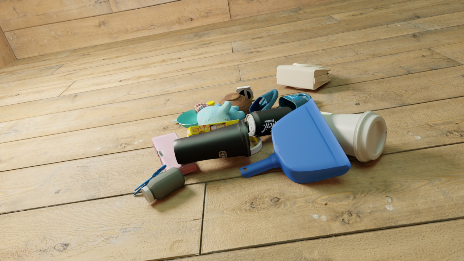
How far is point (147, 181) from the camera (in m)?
0.920
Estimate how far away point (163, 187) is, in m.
0.861
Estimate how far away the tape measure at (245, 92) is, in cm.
132.4
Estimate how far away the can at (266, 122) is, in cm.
104.6
